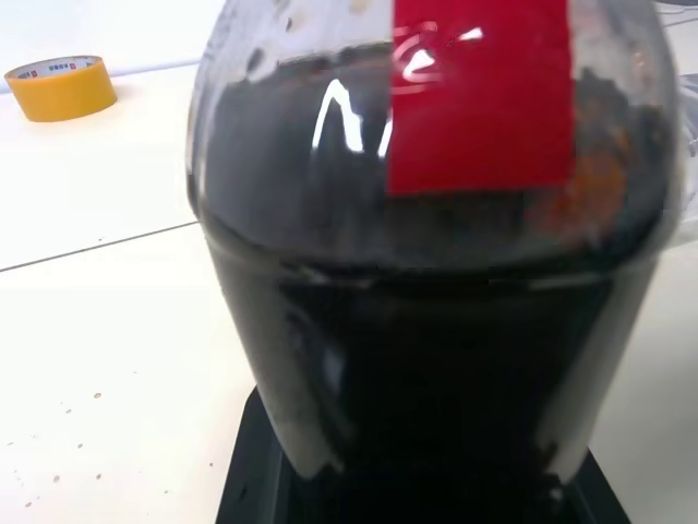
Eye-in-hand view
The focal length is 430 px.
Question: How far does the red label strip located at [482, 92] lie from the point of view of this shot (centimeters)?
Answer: 9.3 centimetres.

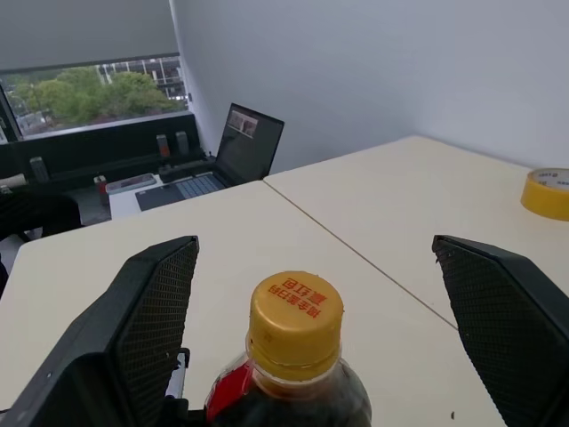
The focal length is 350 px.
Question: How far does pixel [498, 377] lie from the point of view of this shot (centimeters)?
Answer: 7.4 centimetres.

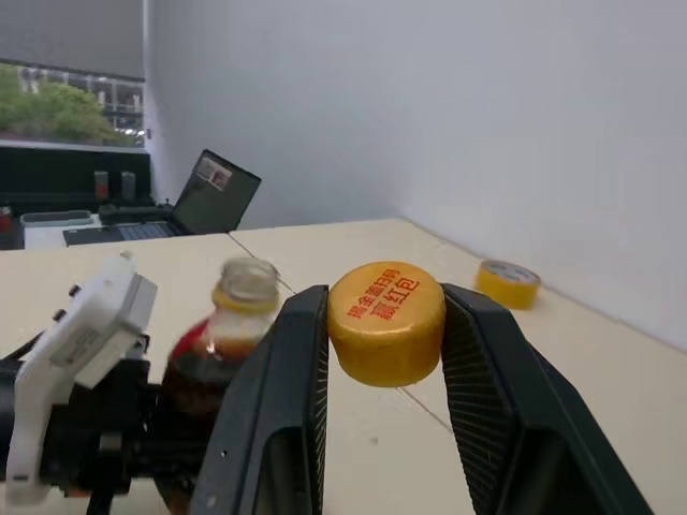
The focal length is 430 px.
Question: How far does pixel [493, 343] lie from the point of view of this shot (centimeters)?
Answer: 7.3 centimetres.

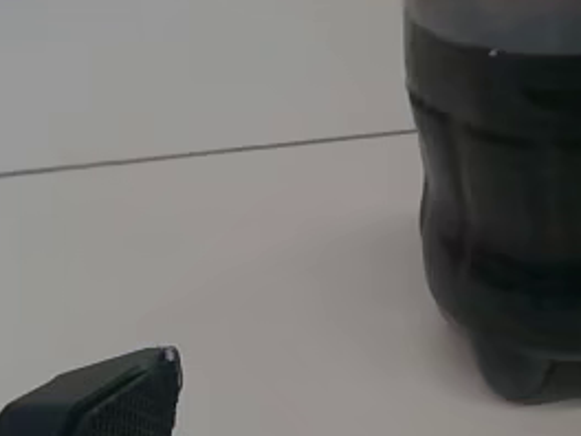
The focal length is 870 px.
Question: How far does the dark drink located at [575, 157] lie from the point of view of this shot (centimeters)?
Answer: 15.3 centimetres.

